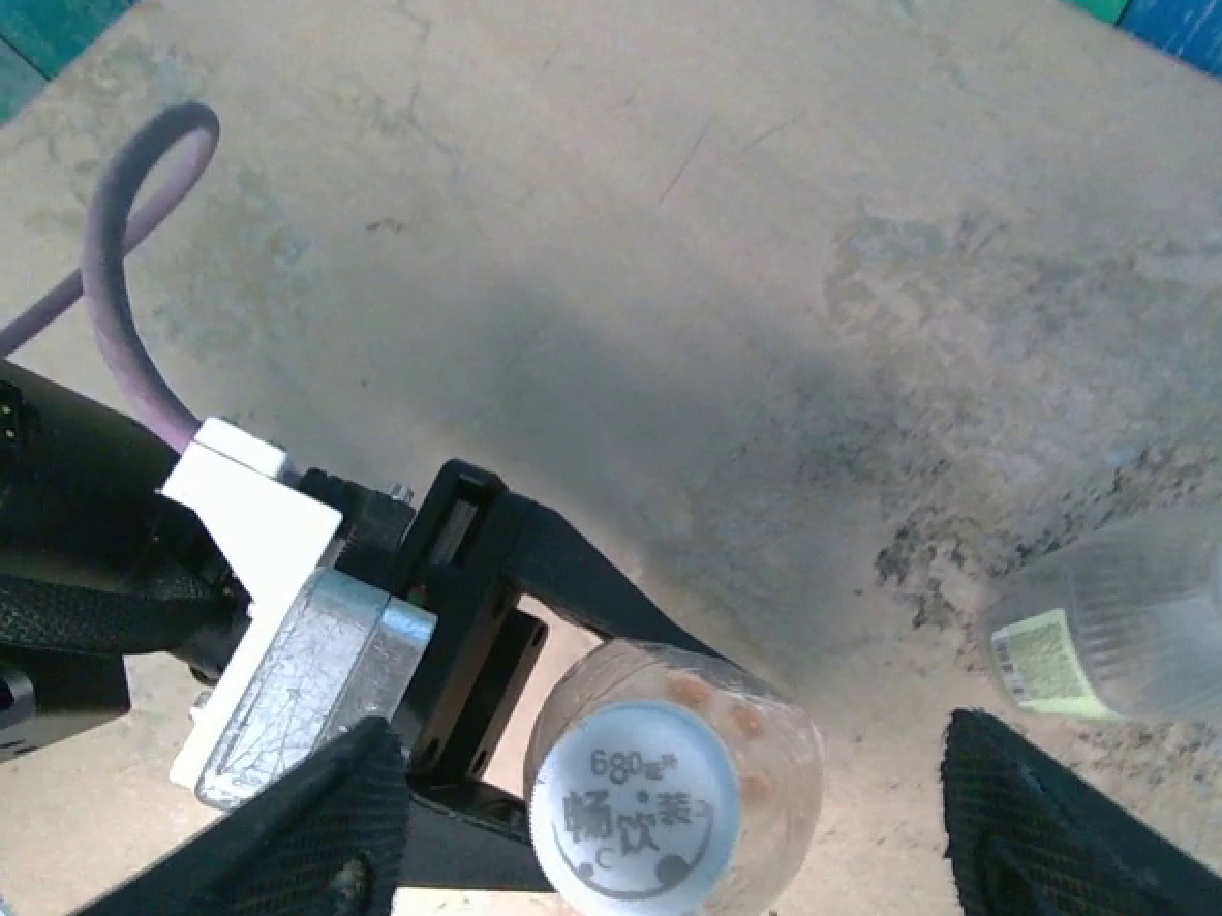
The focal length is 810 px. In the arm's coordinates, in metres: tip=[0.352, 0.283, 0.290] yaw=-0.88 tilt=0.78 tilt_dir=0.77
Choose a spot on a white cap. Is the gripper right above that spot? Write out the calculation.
White cap: at (637, 815)
Spot straight below the gripper: (684, 753)
Error right in the image ≈ -0.006 m
Error up in the image ≈ -0.008 m
Image right, in the arm's axes = (cos(yaw), sin(yaw)) = (cos(-0.88), sin(-0.88)) = (0.637, -0.771)
Image up, in the arm's axes = (-sin(yaw), cos(yaw)) = (0.771, 0.637)
Move = error right × image right + error up × image up = -0.006 × (0.637, -0.771) + (-0.008) × (0.771, 0.637) = (-0.010, 0.000) m
New position = tip + move = (0.352, 0.283) + (-0.010, 0.000) = (0.342, 0.283) m
Distance to move = √((-0.010)² + 0.000²) = 0.010 m
Lined up (within 0.02 m)? 0.010 < 0.02, so yes
